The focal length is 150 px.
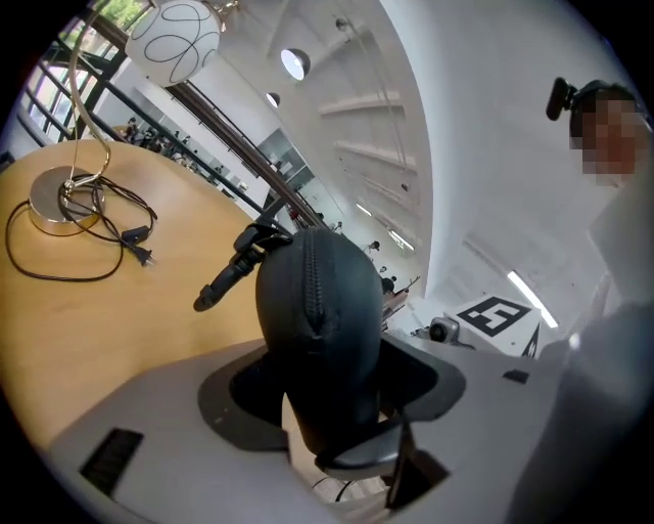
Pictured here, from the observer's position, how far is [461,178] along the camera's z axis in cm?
152.8

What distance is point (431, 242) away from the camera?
7.333ft

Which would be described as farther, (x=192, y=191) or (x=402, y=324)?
(x=402, y=324)

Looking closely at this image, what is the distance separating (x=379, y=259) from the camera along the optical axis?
5.73 metres

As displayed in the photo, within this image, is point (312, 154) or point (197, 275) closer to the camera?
point (197, 275)

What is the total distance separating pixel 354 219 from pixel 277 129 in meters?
4.50

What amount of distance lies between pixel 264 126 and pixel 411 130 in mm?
5508

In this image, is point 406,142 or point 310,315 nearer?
point 310,315

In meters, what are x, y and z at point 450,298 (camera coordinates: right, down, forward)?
(4.265, 1.287, 4.546)

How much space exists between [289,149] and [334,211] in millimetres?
3002

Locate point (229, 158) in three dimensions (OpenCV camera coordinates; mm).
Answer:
(-3229, -3373, 3951)

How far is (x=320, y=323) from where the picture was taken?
0.219 feet

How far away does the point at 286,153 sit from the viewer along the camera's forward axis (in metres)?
5.06

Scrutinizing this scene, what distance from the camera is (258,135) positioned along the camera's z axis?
13.837 feet

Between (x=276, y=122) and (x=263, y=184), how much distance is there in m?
2.34

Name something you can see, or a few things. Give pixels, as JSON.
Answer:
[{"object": "glasses case", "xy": [316, 329]}]

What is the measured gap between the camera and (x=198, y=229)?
1.157 feet

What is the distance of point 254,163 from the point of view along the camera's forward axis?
28.12 inches
